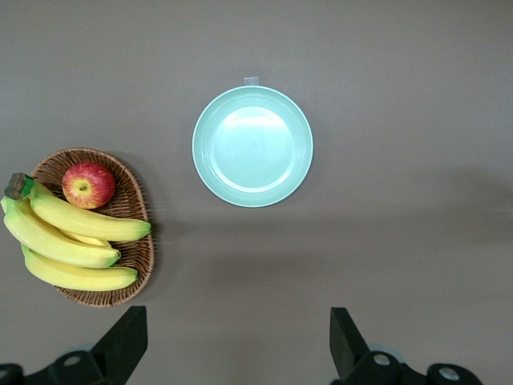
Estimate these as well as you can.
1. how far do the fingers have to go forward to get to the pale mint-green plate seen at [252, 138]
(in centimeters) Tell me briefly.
Still 37.2 cm.
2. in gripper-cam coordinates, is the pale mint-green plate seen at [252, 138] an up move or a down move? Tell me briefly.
Up.
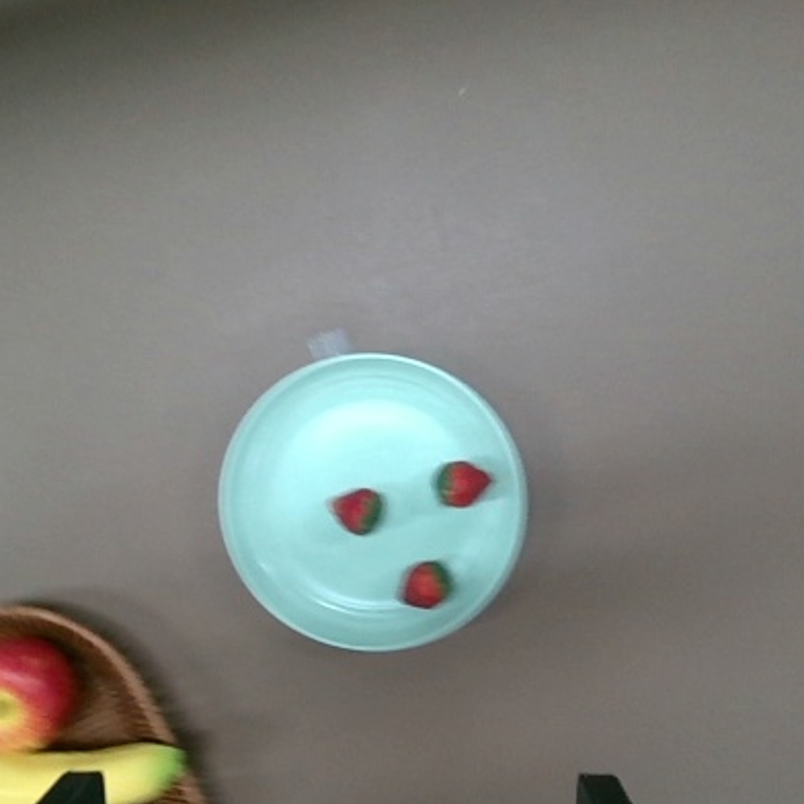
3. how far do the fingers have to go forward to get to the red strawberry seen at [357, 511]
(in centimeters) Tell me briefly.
Still 35.5 cm.
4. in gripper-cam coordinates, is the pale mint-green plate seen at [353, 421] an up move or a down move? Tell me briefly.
Up.
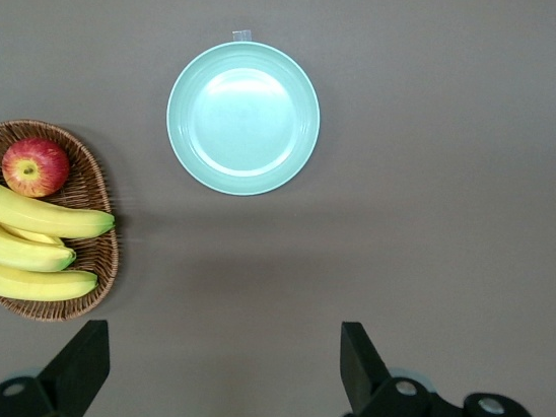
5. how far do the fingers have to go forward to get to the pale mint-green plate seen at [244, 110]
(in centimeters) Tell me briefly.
Still 37.2 cm.
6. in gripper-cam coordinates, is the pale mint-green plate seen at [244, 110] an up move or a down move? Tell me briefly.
Up.
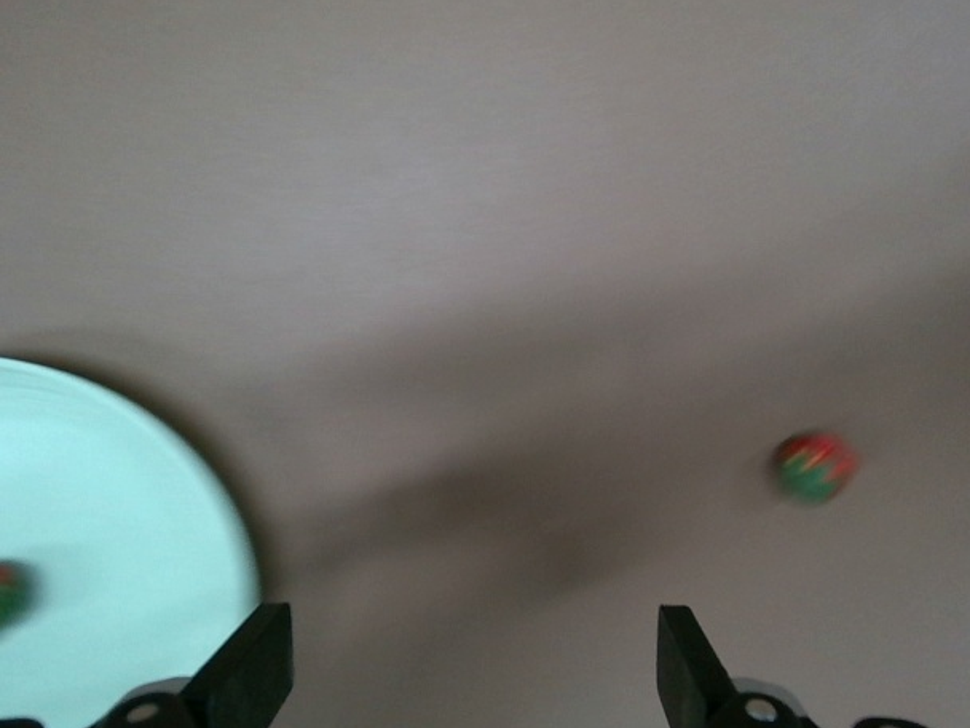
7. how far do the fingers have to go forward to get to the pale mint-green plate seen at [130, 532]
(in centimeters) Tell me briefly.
Still 9.6 cm.
